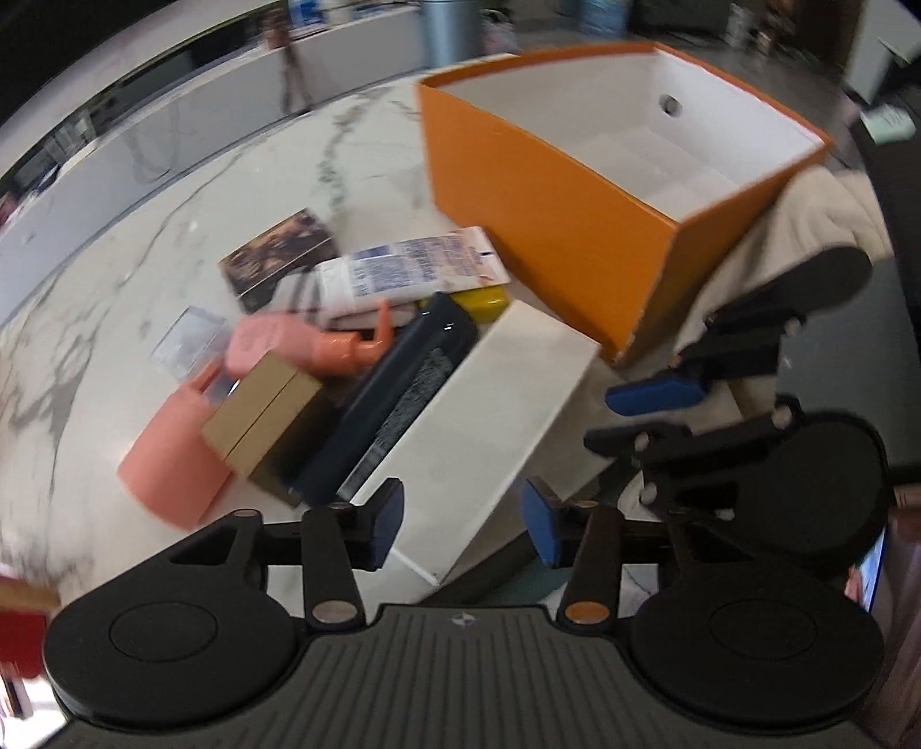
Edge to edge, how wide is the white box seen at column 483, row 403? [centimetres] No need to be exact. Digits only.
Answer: 6
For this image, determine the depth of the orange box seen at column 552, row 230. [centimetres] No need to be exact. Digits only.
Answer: 22
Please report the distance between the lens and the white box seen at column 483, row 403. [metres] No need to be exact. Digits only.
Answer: 0.22
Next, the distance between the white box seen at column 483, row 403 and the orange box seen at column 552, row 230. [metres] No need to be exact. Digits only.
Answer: 0.10
